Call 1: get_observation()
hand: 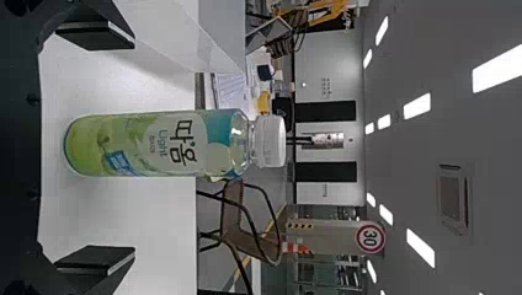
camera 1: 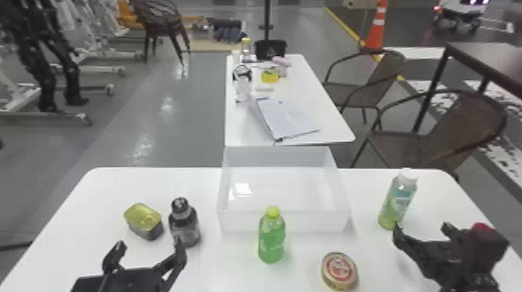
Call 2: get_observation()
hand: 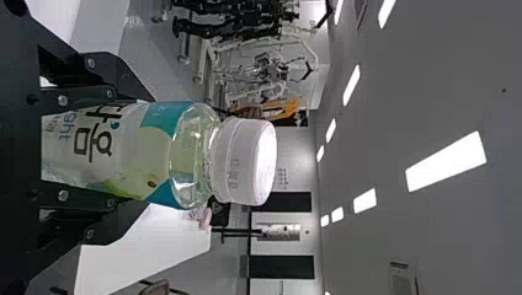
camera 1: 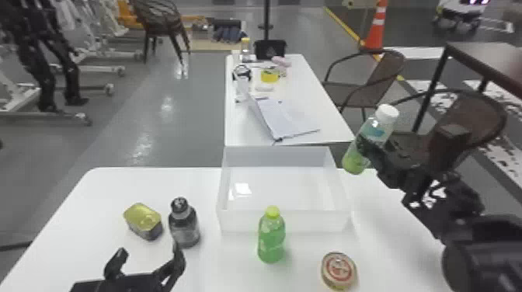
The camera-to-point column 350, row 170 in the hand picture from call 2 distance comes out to 5.59 m.
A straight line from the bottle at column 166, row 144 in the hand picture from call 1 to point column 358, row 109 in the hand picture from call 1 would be 8.54 m long.
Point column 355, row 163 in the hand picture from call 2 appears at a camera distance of 5.32 m.
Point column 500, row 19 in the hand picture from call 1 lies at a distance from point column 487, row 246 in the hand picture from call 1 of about 2.27 m.
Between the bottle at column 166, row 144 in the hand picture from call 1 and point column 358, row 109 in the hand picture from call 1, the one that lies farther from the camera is point column 358, row 109 in the hand picture from call 1.
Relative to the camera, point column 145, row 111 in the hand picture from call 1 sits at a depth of 0.33 m.
